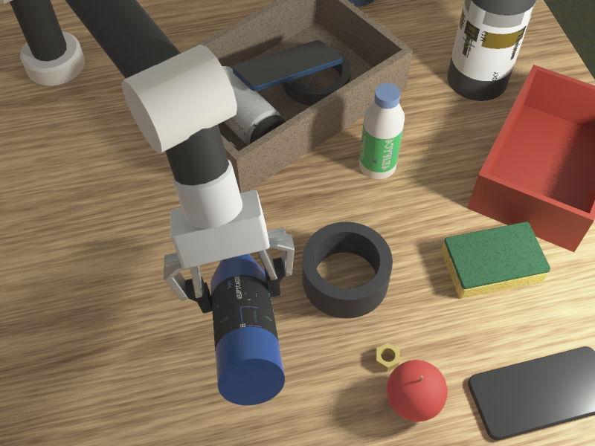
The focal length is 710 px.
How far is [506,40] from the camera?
921 millimetres

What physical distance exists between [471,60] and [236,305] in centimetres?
51.2

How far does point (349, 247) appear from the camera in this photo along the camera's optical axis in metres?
0.869

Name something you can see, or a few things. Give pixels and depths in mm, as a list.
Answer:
- nut [390,351]: 799 mm
- bin [544,161]: 951 mm
- bottle [381,133]: 863 mm
- sponge [494,259]: 837 mm

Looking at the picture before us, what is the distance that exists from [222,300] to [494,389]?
0.320m

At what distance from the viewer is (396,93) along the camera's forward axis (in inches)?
32.94

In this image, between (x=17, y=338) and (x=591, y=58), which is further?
(x=591, y=58)

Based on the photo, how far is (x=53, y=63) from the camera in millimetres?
1015

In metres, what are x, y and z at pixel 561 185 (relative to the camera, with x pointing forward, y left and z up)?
(0.929, -0.347, 0.049)

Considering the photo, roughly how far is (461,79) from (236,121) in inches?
12.85

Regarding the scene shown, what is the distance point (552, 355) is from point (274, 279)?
1.108ft

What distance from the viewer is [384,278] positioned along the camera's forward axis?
804 mm

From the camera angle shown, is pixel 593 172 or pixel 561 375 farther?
pixel 593 172

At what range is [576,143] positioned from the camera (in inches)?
38.11

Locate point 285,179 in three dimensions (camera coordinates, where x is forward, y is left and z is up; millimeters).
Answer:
(942, 16, 58)

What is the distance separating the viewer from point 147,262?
87.3 centimetres

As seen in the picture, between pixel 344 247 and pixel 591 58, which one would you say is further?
pixel 591 58

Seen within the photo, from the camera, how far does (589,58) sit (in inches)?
79.91
